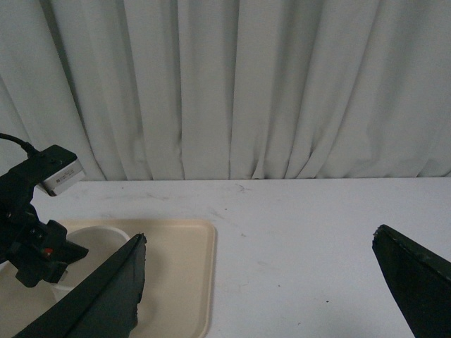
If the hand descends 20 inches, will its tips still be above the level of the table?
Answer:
no
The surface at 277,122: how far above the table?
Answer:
about 5.6 inches
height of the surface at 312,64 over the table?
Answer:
about 10.1 inches
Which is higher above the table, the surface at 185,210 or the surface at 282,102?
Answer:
the surface at 282,102
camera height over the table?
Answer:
about 13.3 inches
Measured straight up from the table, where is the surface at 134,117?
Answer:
about 6.3 inches
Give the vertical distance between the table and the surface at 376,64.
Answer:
about 10.1 inches
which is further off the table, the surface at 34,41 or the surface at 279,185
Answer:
the surface at 34,41
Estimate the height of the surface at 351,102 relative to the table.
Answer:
about 7.3 inches
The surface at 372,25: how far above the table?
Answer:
about 12.5 inches
